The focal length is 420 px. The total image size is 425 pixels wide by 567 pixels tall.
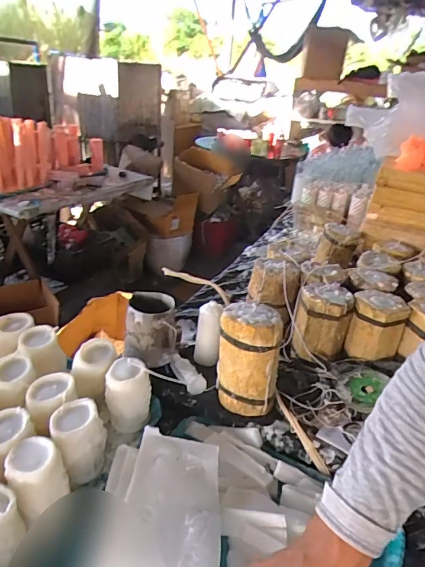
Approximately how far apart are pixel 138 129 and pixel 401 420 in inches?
98.90

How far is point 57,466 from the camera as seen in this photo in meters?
0.495

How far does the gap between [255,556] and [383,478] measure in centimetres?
24.2

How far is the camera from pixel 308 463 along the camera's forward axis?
23.99 inches

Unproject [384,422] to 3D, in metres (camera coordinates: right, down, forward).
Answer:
(0.154, 0.125, 0.373)

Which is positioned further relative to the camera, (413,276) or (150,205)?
(150,205)

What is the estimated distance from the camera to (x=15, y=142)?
1.569m

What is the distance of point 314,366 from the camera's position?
0.736m

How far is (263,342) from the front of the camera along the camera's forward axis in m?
0.595

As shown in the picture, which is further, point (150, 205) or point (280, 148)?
point (280, 148)

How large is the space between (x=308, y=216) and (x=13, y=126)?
1112 mm

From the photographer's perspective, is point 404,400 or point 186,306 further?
point 186,306

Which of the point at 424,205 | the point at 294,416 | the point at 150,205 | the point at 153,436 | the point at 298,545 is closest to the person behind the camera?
the point at 298,545

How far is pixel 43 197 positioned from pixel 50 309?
1.409 ft

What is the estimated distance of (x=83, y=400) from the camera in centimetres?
57.8

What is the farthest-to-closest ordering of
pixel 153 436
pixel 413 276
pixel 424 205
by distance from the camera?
1. pixel 424 205
2. pixel 413 276
3. pixel 153 436

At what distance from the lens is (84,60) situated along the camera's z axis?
230.3 centimetres

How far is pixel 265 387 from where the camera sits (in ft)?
2.044

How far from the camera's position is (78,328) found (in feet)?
4.263

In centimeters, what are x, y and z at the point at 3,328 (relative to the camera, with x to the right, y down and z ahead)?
(-35.5, 7.6, 70.8)

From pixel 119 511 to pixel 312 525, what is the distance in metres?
0.235

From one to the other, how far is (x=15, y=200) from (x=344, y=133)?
1803 mm

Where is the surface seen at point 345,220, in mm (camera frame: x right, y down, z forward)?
(448, -213, 1403)
